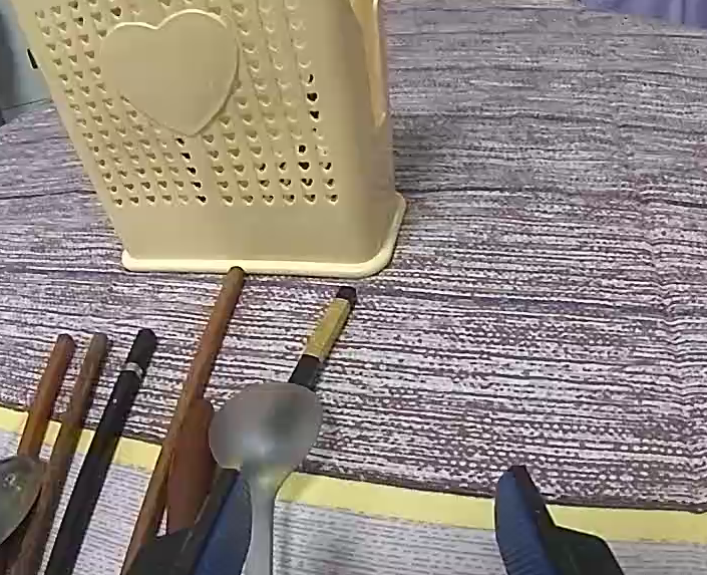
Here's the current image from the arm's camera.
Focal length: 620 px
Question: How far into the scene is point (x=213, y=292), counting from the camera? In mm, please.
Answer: 265

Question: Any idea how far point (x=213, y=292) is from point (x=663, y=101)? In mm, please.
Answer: 301

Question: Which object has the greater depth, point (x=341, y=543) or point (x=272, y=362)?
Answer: point (x=272, y=362)

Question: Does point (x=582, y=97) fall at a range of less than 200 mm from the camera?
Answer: no

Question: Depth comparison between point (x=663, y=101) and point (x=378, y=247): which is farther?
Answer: point (x=663, y=101)

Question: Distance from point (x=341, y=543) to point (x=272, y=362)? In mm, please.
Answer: 80

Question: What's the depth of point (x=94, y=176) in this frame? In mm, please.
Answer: 257

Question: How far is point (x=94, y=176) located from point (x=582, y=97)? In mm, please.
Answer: 290

